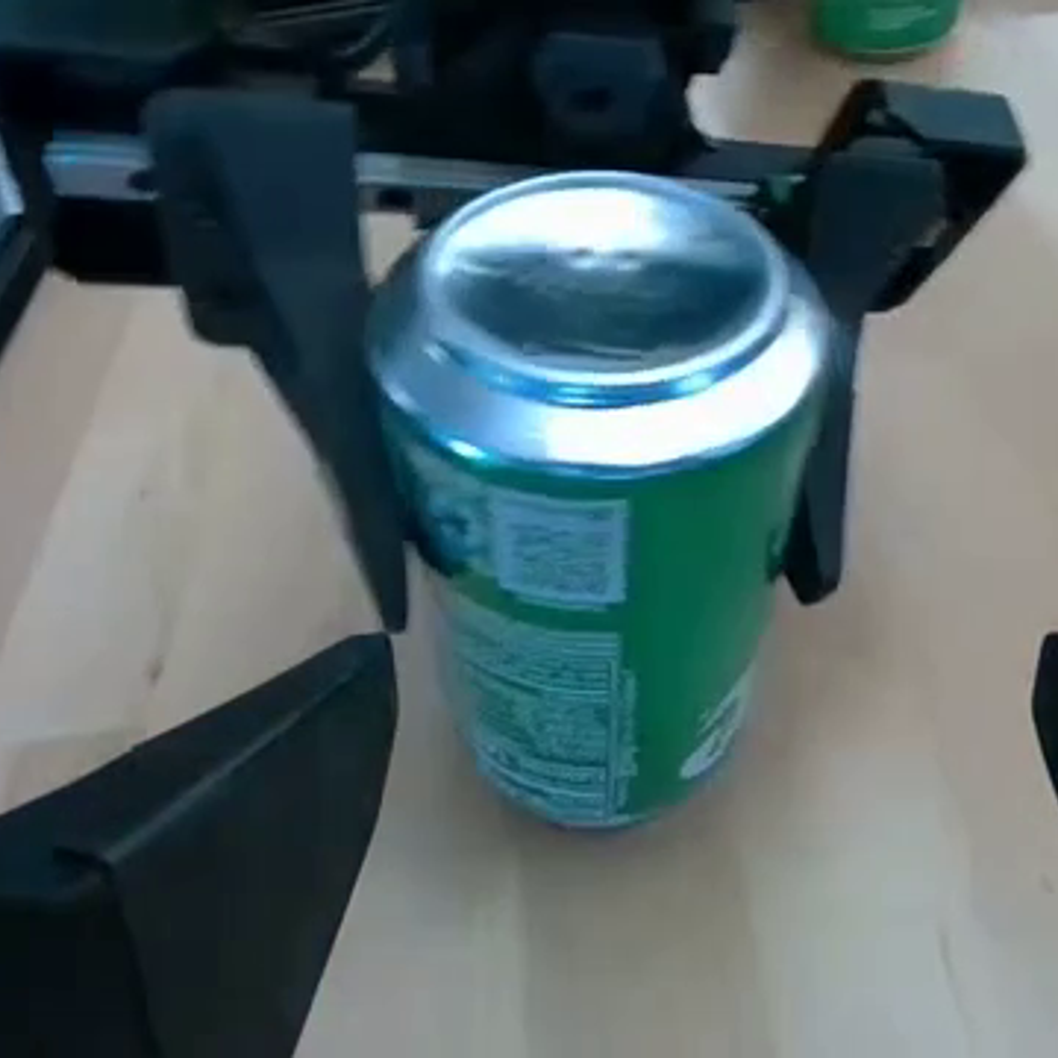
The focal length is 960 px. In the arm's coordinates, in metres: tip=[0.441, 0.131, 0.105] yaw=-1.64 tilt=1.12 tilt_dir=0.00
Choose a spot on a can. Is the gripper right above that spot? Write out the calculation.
Can: at (595, 559)
Going straight down, the gripper lands at: (764, 989)
Offset right in the picture: about -0.017 m
Offset up in the picture: about 0.023 m
Picture right, in the arm's axes = (cos(yaw), sin(yaw)) = (cos(-1.64), sin(-1.64)) = (-0.069, -0.998)
Picture up, in the arm's axes = (-sin(yaw), cos(yaw)) = (0.998, -0.069)
Move = offset right * picture right + offset up * picture up = -0.017 * (-0.069, -0.998) + 0.023 * (0.998, -0.069) = (0.024, 0.015) m
Target = tip + move = (0.441, 0.131) + (0.024, 0.015) = (0.465, 0.146) m
Length of the move = sqrt(0.024^2 + 0.015^2) = 0.028 m
Lined up (within 0.02 m)? 0.028 >= 0.02, so no
